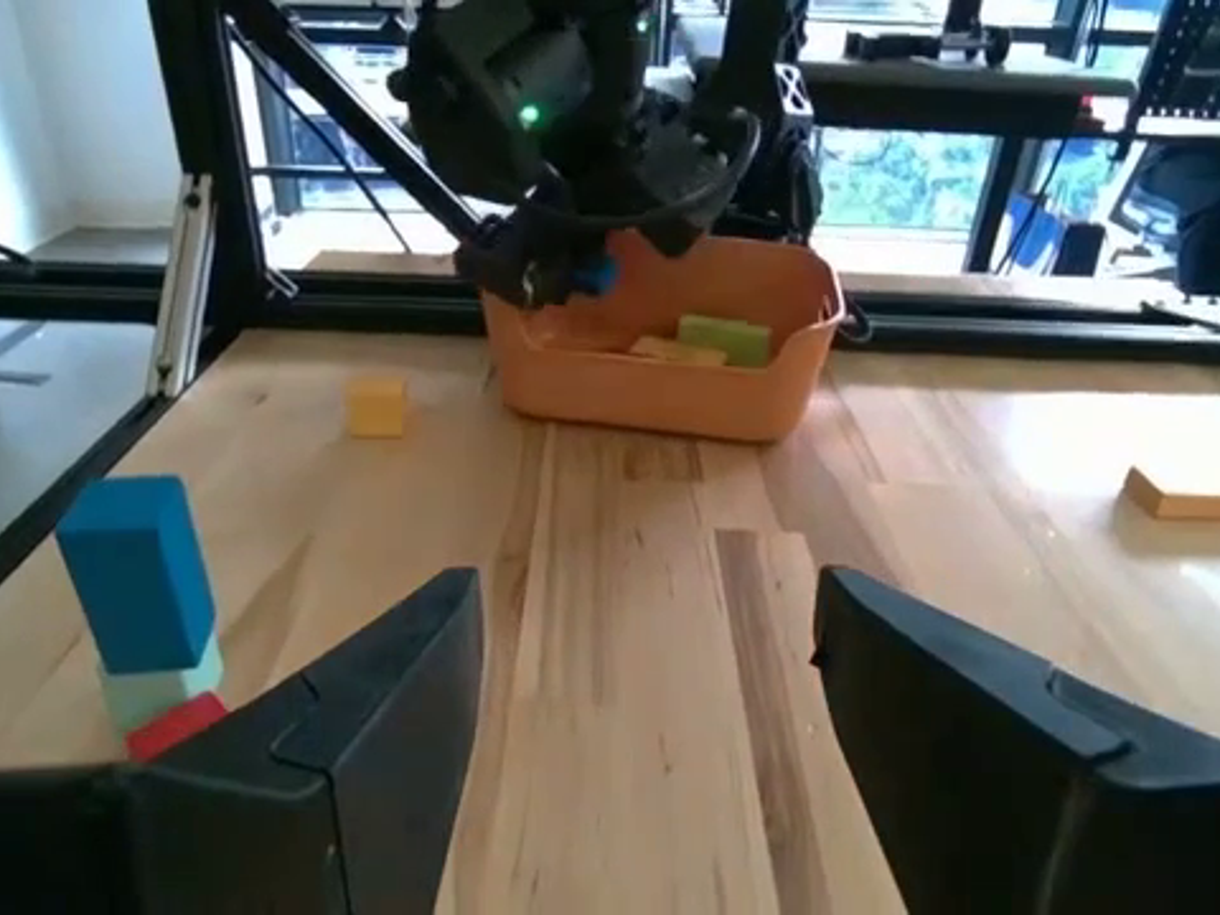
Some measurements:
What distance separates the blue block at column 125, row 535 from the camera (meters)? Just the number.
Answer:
0.247
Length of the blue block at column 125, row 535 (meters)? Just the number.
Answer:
0.066
